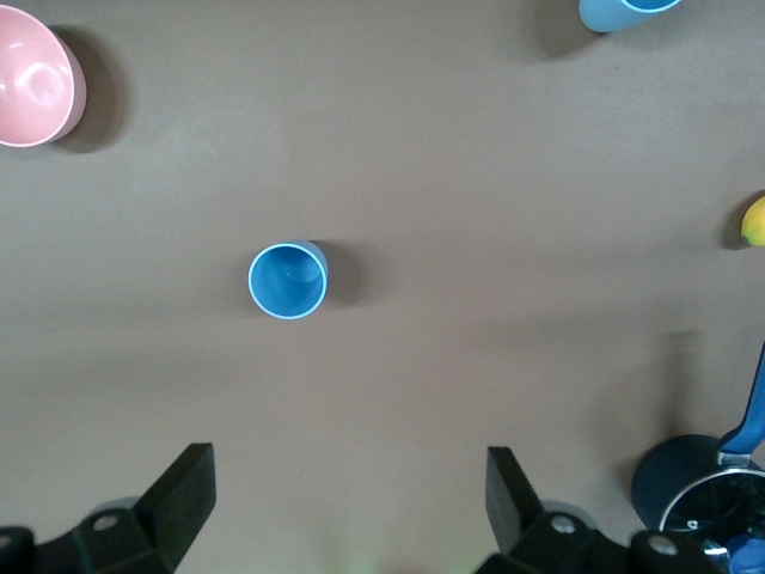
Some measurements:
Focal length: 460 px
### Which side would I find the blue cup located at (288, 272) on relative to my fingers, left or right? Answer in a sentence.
I'd say left.

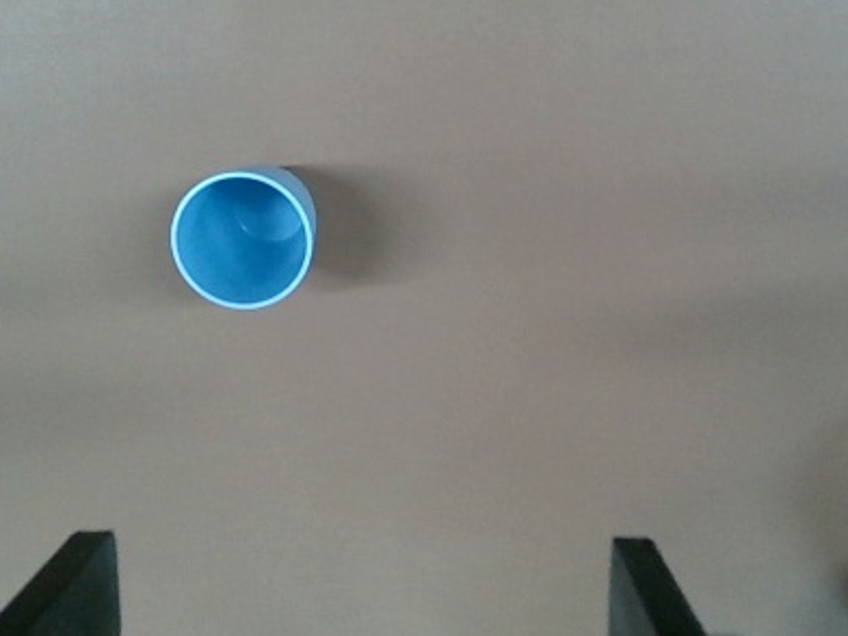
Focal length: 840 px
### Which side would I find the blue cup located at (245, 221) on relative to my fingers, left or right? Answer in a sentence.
I'd say left.

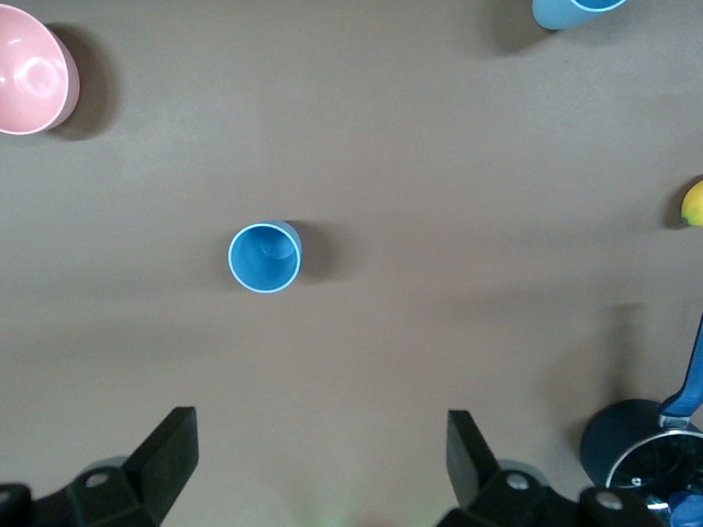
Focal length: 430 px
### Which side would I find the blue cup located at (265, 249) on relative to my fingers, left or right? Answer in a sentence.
I'd say left.

